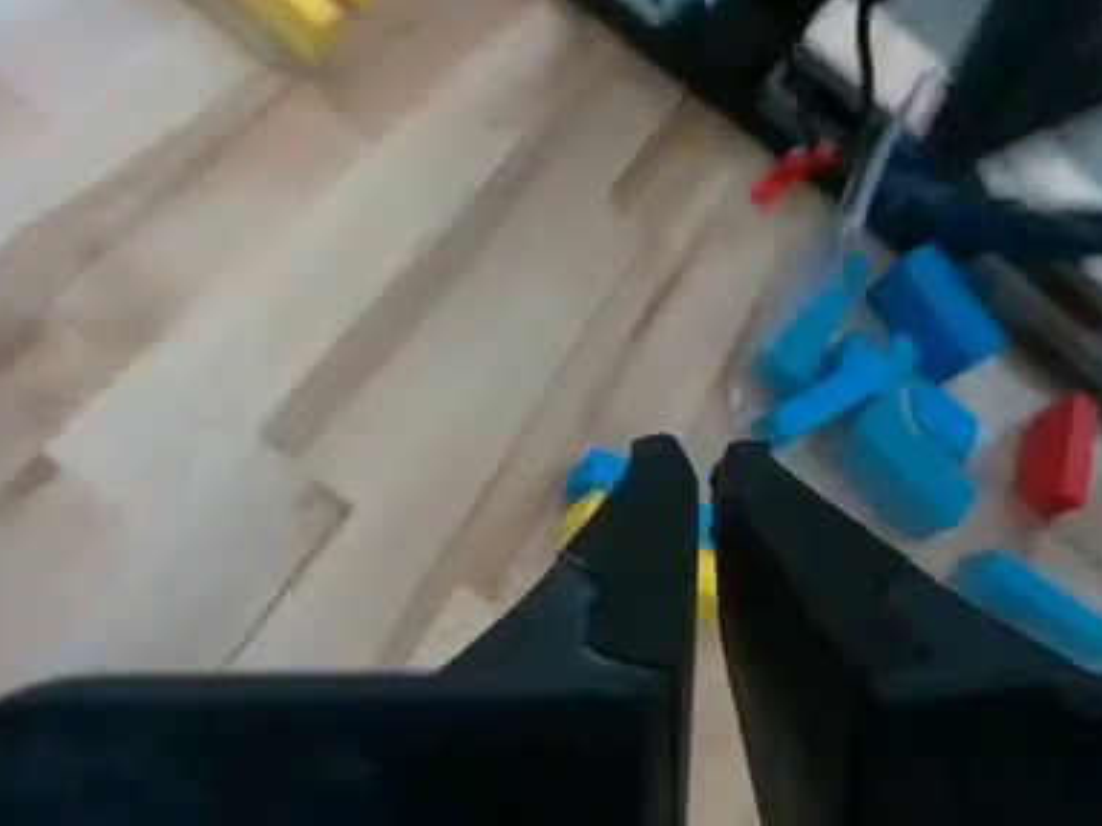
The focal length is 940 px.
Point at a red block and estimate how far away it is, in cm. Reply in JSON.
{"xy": [1063, 427], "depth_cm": 45.2}
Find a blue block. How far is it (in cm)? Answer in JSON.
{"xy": [999, 582], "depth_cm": 39.5}
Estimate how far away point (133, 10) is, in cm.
37.2
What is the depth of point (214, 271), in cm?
33.7
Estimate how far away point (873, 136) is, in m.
0.499
